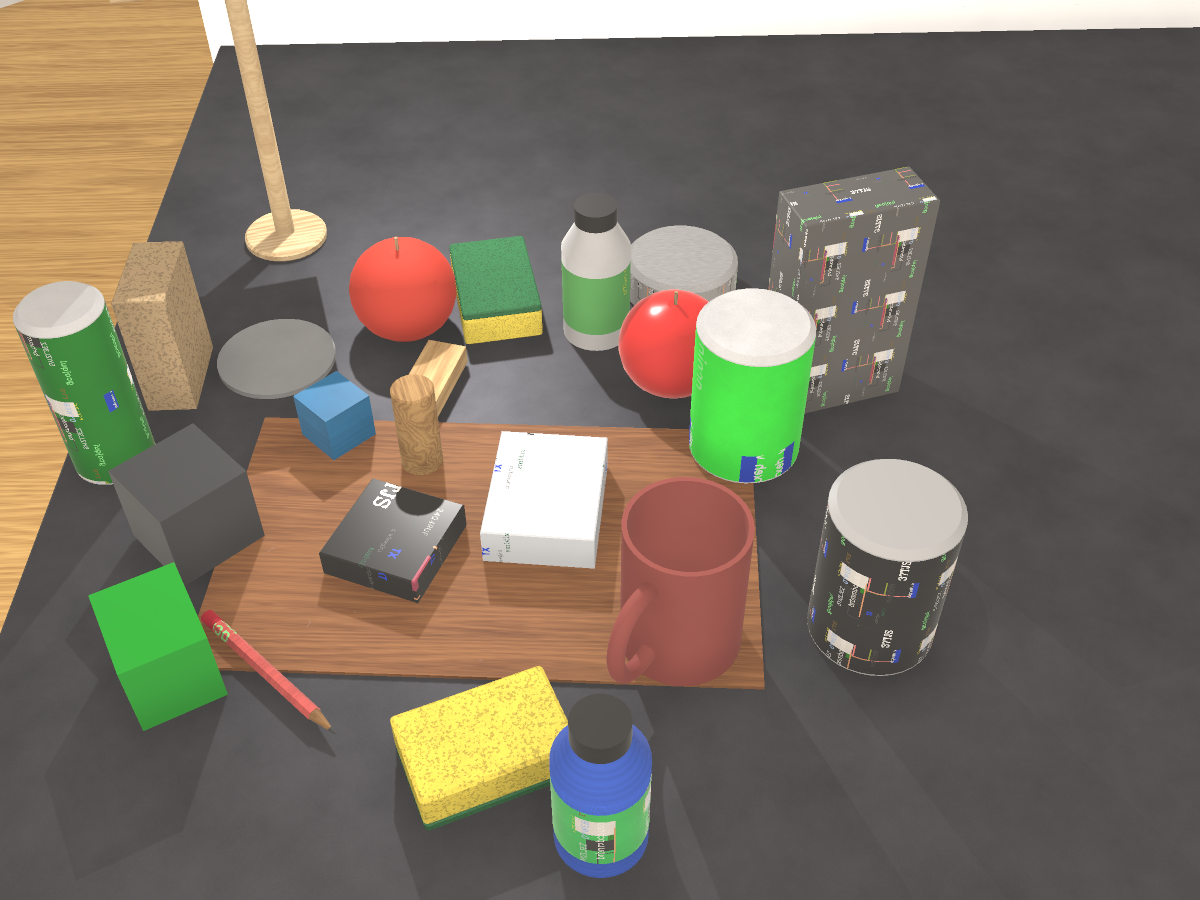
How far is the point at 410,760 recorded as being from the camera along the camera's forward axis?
661 millimetres

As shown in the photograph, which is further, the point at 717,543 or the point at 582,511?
the point at 582,511

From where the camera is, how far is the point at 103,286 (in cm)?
202.3

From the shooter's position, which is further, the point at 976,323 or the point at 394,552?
the point at 976,323

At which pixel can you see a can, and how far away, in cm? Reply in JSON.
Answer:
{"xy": [884, 565], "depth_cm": 66.2}

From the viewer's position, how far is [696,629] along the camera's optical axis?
2.260 feet

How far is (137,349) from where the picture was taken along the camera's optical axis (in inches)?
33.62

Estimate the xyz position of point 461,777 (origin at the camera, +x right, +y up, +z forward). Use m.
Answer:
(-0.071, -0.168, 0.654)

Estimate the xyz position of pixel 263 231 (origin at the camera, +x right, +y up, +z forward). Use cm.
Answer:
(-27.3, 17.7, 103.3)

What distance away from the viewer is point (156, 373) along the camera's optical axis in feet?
2.85

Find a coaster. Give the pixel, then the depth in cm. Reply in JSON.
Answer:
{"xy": [276, 358], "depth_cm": 92.7}

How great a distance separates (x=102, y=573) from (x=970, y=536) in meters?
0.55

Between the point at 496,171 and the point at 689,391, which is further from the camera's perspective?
the point at 496,171

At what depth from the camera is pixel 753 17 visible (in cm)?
127.0

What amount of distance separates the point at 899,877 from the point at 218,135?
87.0 centimetres

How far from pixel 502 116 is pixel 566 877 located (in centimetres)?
74.8

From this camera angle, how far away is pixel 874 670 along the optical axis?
0.72 m

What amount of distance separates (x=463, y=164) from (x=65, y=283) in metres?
0.42

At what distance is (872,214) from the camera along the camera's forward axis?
0.78 metres
